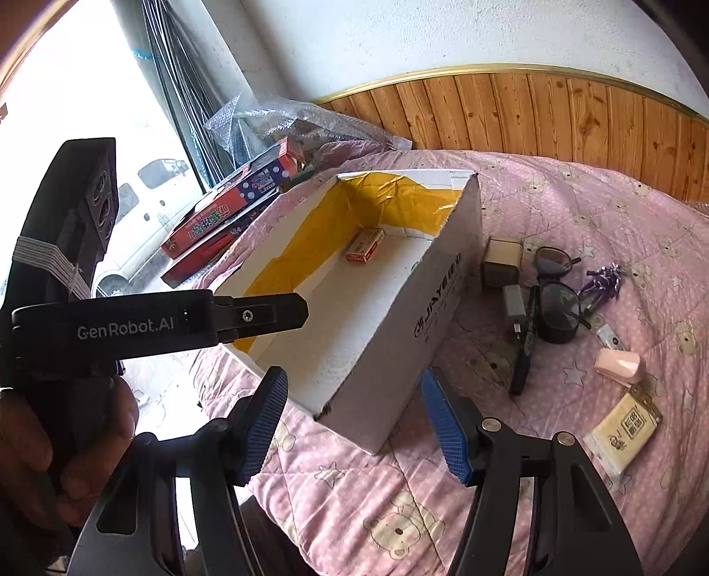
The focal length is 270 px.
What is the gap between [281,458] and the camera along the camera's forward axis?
0.827 ft

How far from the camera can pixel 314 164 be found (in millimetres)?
791

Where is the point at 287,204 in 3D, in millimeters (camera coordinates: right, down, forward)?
(-159, -229, 604)

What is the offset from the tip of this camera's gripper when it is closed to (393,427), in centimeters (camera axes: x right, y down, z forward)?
(3.6, 8.4, 10.9)

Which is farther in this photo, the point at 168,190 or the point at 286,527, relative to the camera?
the point at 168,190

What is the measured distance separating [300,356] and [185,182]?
192.36 inches

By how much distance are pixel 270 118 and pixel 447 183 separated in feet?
2.513

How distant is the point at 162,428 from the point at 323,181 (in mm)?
2067

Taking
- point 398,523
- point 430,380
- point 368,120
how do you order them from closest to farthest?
1. point 430,380
2. point 398,523
3. point 368,120

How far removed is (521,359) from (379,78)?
77.1cm

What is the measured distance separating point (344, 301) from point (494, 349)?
0.210m

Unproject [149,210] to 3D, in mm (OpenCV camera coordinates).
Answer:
(-3509, -1536, 3494)

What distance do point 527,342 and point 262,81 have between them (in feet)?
3.571

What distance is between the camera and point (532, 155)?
1.569 ft

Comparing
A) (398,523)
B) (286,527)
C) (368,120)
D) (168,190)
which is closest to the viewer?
(398,523)

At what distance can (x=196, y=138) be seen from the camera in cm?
78.6

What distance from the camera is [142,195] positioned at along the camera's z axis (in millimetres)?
3317

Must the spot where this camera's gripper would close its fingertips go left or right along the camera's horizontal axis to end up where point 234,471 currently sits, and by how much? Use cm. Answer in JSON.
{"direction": "left", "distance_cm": 3.6}

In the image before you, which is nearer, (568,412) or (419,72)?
(568,412)

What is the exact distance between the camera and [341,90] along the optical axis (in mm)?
680

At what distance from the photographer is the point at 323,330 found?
35.9 centimetres

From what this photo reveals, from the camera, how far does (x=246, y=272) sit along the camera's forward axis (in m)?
0.326

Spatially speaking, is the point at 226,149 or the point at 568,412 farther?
the point at 226,149

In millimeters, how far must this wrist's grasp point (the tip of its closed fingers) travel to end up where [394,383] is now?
89

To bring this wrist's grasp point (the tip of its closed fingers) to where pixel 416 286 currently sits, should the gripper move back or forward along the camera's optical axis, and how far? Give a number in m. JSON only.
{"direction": "forward", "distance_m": 0.069}

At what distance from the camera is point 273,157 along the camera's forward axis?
0.641 metres

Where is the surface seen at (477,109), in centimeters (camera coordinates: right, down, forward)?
(29.5, -45.7, 48.5)
